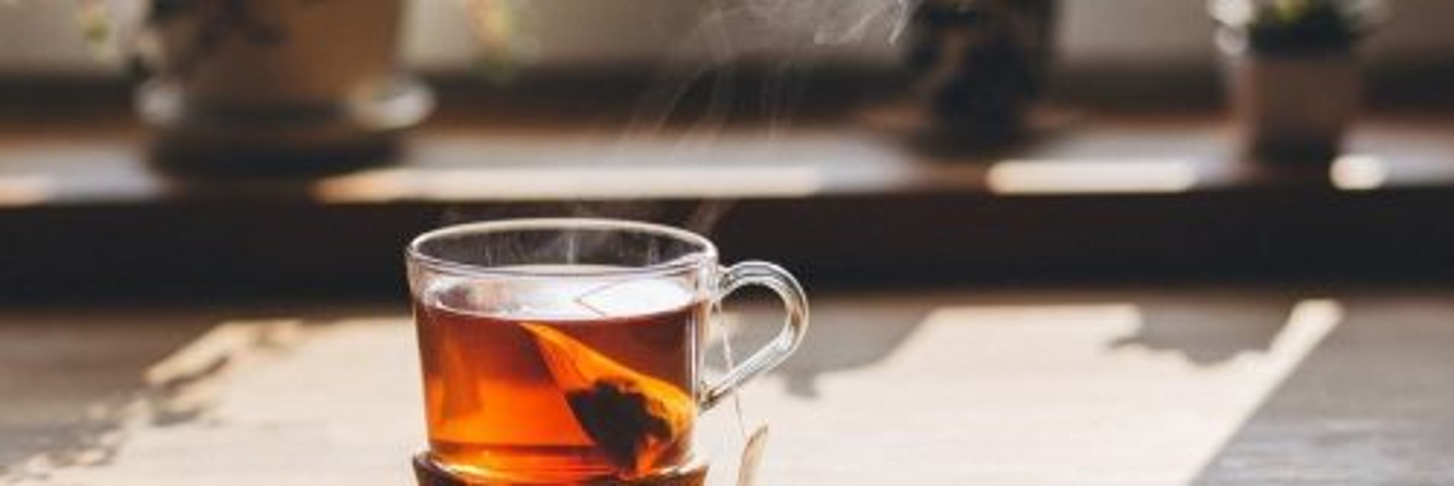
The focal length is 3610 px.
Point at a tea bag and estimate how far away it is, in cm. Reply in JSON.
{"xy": [615, 400], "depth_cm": 94.5}
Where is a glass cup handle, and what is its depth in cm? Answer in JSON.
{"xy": [777, 341], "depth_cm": 98.2}
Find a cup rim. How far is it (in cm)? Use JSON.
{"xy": [559, 225], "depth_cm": 98.6}
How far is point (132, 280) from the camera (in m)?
1.297
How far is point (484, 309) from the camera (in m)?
0.943
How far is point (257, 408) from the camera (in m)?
1.101
